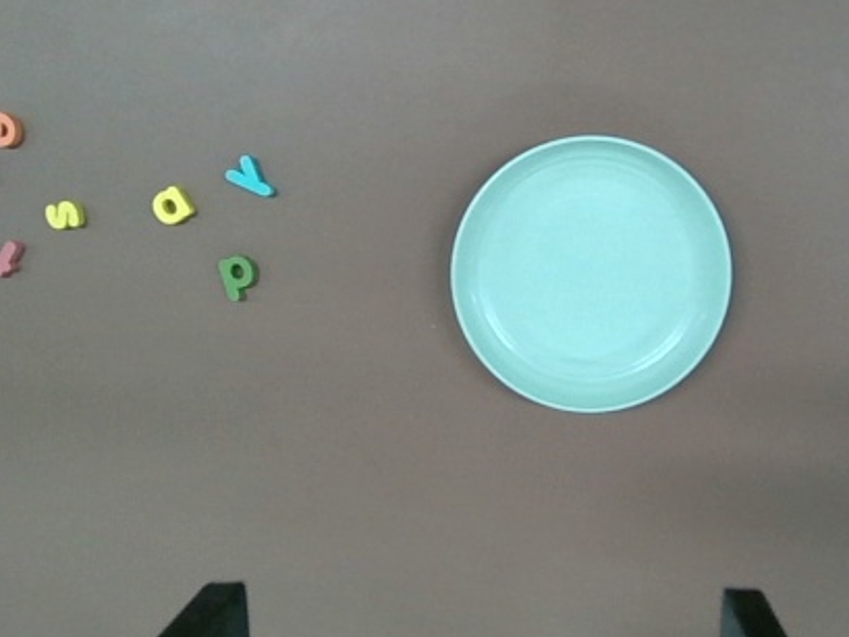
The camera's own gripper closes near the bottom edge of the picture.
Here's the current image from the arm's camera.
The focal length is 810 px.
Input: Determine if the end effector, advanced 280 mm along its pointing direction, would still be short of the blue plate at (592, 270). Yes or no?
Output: Yes
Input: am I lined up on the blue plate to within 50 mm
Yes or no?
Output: No
